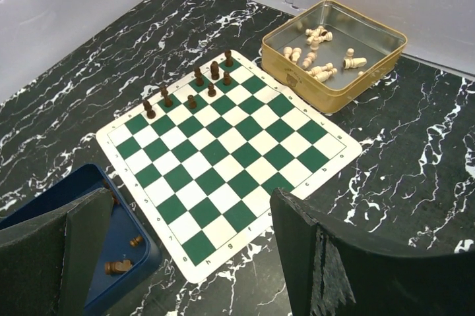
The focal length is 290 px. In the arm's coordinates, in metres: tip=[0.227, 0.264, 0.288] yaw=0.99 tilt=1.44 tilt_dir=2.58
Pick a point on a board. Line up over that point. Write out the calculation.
Board: at (202, 159)
Spot straight below the gripper: (232, 283)
Gap right in the picture ≈ -0.035 m
Gap up in the picture ≈ 0.192 m
Picture right, in the arm's axes = (cos(yaw), sin(yaw)) = (cos(0.99), sin(0.99)) = (0.549, 0.836)
Picture up, in the arm's axes = (-sin(yaw), cos(yaw)) = (-0.836, 0.549)
Move = gap right · picture right + gap up · picture up = -0.035 · (0.549, 0.836) + 0.192 · (-0.836, 0.549) = (-0.180, 0.076) m
Goal = tip + move = (0.227, 0.264) + (-0.180, 0.076) = (0.047, 0.340) m
Distance to move = √((-0.180)² + 0.076²) = 0.195 m
Lined up already (within 0.02 m)? 0.195 ≥ 0.02, so no
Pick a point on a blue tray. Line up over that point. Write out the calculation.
Blue tray: at (111, 286)
Spot straight below the gripper: (232, 283)
Gap right in the picture ≈ -0.140 m
Gap up in the picture ≈ -0.008 m
Picture right, in the arm's axes = (cos(yaw), sin(yaw)) = (cos(0.99), sin(0.99)) = (0.549, 0.836)
Picture up, in the arm's axes = (-sin(yaw), cos(yaw)) = (-0.836, 0.549)
Move = gap right · picture right + gap up · picture up = -0.140 · (0.549, 0.836) + (-0.008) · (-0.836, 0.549) = (-0.070, -0.121) m
Goal = tip + move = (0.227, 0.264) + (-0.070, -0.121) = (0.157, 0.143) m
Distance to move = √((-0.070)² + (-0.121)²) = 0.140 m
Lined up already (within 0.02 m)? 0.140 ≥ 0.02, so no
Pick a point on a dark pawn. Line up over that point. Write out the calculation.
Dark pawn: at (212, 93)
Spot straight below the gripper: (232, 283)
Gap right in the picture ≈ -0.013 m
Gap up in the picture ≈ 0.331 m
Picture right, in the arm's axes = (cos(yaw), sin(yaw)) = (cos(0.99), sin(0.99)) = (0.549, 0.836)
Picture up, in the arm's axes = (-sin(yaw), cos(yaw)) = (-0.836, 0.549)
Move = gap right · picture right + gap up · picture up = -0.013 · (0.549, 0.836) + 0.331 · (-0.836, 0.549) = (-0.284, 0.171) m
Goal = tip + move = (0.227, 0.264) + (-0.284, 0.171) = (-0.057, 0.435) m
Distance to move = √((-0.284)² + 0.171²) = 0.332 m
Lined up already (within 0.02 m)? 0.332 ≥ 0.02, so no
